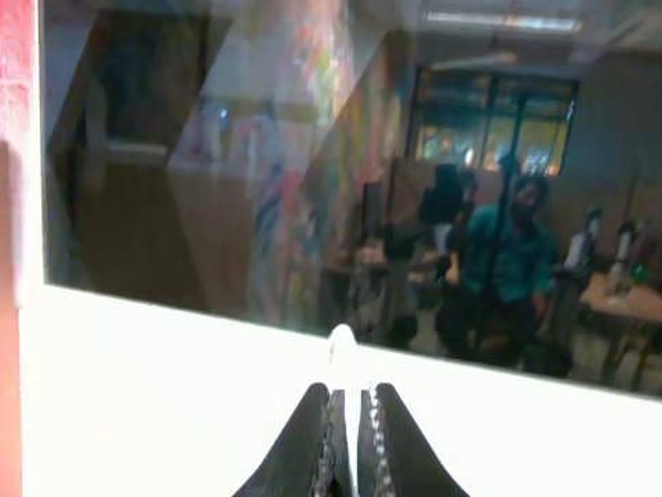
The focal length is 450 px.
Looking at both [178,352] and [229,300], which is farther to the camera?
[229,300]

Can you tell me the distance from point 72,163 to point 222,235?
0.271 meters

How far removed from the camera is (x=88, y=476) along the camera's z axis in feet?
2.474

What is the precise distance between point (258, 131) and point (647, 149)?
2.373 ft

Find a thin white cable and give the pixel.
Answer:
(339,344)

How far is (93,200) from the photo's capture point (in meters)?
0.751

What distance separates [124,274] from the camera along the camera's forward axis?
801 millimetres

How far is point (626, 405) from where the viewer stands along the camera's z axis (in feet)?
1.717

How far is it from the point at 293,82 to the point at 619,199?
2.171 ft

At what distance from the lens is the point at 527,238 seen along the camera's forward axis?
0.890 metres

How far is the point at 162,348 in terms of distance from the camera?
704 mm

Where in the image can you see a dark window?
(462, 207)

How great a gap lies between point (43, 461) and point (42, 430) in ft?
0.190

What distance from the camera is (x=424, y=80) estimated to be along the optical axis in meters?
0.829

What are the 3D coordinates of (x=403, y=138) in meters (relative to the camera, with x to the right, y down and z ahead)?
(0.140, -0.211, 0.857)

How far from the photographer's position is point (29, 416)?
76.2 cm

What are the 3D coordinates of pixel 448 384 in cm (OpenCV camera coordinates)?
(15.3, 17.5, 57.1)

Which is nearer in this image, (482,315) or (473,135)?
(473,135)

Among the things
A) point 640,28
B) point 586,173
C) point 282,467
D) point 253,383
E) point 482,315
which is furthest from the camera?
point 482,315
